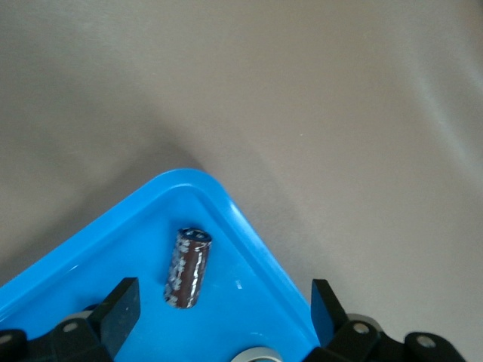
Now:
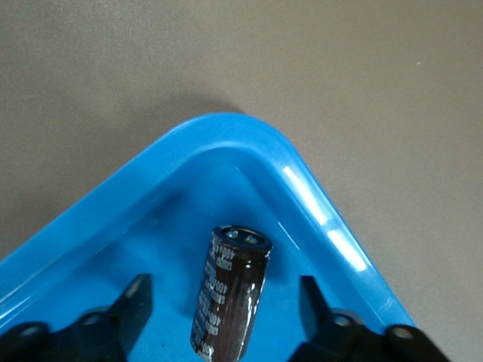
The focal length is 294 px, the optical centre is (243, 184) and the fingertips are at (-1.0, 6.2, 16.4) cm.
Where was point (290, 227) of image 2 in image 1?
[226, 230]
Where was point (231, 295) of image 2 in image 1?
[187, 266]
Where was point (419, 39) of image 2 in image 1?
[300, 121]
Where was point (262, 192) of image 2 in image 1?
[208, 210]
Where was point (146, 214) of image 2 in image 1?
[134, 224]
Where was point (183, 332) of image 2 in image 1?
[158, 292]
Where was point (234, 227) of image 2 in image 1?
[190, 229]
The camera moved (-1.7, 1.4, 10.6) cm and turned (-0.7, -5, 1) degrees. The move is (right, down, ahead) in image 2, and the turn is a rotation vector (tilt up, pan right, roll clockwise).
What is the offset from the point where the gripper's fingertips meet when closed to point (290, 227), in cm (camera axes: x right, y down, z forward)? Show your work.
In image 1: (226, 230)
Lens distortion: small
Corrected for the turn = (226, 230) rotated by (0.7, 5, -1) degrees = (252, 226)
Parallax in x = 252 - 290 = -38 px
Pixels from centre = 252 - 243 = 9 px
Depth = (focal length * move right - pixels from centre * move ahead) / parallax = (294 * (-1.7) - 9 * 10.6) / (-38) = (-499.8 - 95.4) / (-38) = -595.2 / (-38) = 15.7 cm
Right of the camera = (x - centre x) * depth / focal length = (290 - 243) * 15.7 / 294 = 2.5 cm
Down from the camera = (y - centre y) * depth / focal length = (227 - 184) * 15.7 / 294 = 2.3 cm
Offset = (right, down, depth) - fingertips = (2.5, 2.3, 15.7) - (-1.0, 6.2, 16.4) = (3.5, -3.9, -0.7) cm
If I closed now, would that point be between the fingertips? no
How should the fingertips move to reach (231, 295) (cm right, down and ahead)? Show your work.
In image 1: (187, 266)
Lens distortion: small
Corrected for the turn = (187, 266) rotated by (0.7, 5, -1) degrees = (215, 262)
Parallax in y = 262 - 295 = -33 px
Pixels from centre = 262 - 184 = 78 px
Depth = (focal length * move down - pixels from centre * move ahead) / parallax = (294 * 1.4 - 78 * 10.6) / (-33) = (411.6 - 826.8) / (-33) = -415.2 / (-33) = 12.6 cm
Right of the camera = (x - centre x) * depth / focal length = (231 - 243) * 12.6 / 294 = -0.5 cm
Down from the camera = (y - centre y) * depth / focal length = (295 - 184) * 12.6 / 294 = 4.8 cm
Offset = (right, down, depth) - fingertips = (-0.5, 4.8, 12.6) - (-1.0, 6.2, 16.4) = (0.5, -1.4, -3.8) cm
If I closed now, would that point be between the fingertips? maybe
